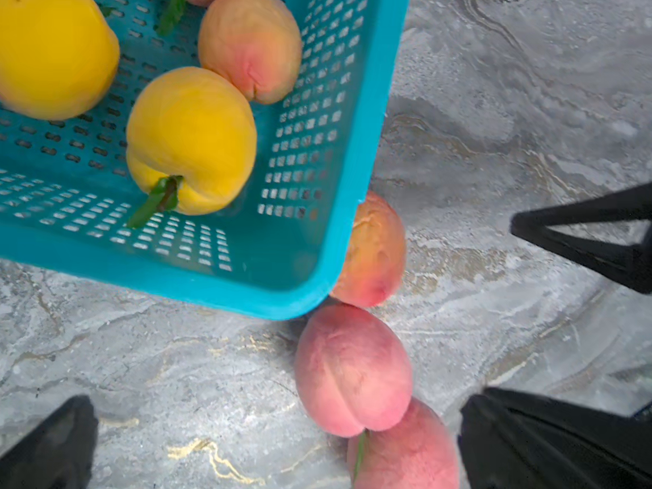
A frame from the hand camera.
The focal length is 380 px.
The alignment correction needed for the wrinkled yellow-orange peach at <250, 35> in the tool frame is 2 cm to the left and 7 cm up.
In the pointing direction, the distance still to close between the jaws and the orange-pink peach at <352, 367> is 10 cm.
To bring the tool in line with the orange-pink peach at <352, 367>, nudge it right.
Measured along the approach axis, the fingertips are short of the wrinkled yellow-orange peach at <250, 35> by 17 cm.
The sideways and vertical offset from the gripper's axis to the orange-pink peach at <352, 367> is 4 cm to the right and 9 cm down.
